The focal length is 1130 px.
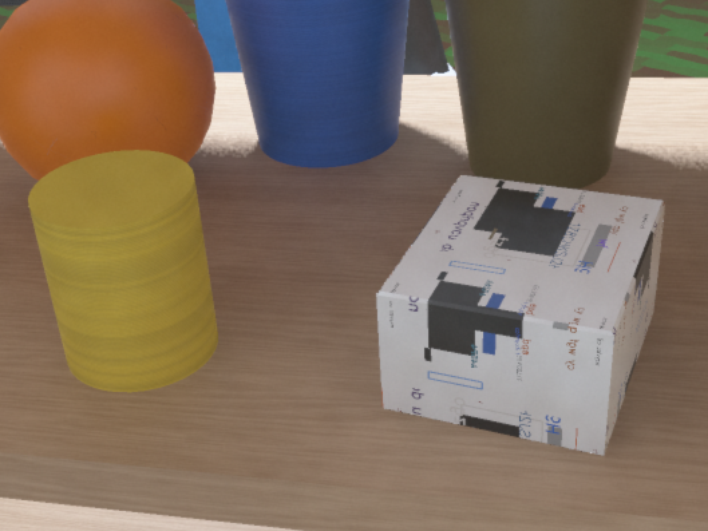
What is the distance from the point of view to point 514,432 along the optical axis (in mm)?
295

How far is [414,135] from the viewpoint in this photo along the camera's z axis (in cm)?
45.7

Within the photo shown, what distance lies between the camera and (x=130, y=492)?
30.1 cm

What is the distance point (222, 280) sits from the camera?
0.372 m

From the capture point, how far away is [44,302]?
36.6cm

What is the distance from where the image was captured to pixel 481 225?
12.40 inches

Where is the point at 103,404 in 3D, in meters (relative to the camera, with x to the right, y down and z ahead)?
(-0.071, 0.040, 0.318)

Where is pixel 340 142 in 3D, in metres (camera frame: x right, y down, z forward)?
(-0.005, -0.047, 0.431)

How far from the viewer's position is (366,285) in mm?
364

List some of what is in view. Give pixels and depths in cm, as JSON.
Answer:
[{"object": "cylinder", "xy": [126, 268], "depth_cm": 30.1}, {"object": "box", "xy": [522, 310], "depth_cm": 27.8}, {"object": "cup", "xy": [546, 34], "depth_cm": 37.0}]

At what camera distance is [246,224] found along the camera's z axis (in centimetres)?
40.3
